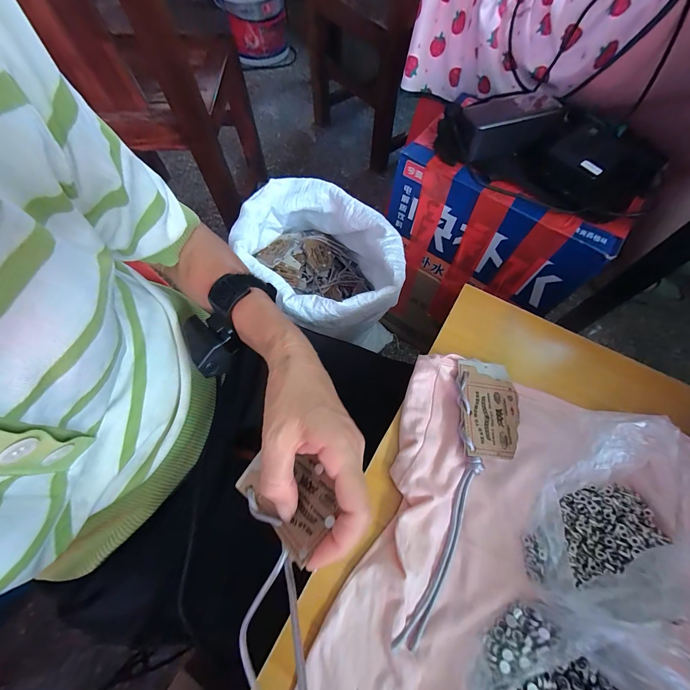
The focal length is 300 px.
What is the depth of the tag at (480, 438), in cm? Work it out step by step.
Endpoints: (482, 361), (414, 651)
Real size: about 24.2 cm
Apparent size = sqrt((482 - 414)^2 + (651 - 361)^2) = 298 px
Distance from the camera = focal length * real size / apparent size = 300 * 24.2 / 298 = 24.4 cm
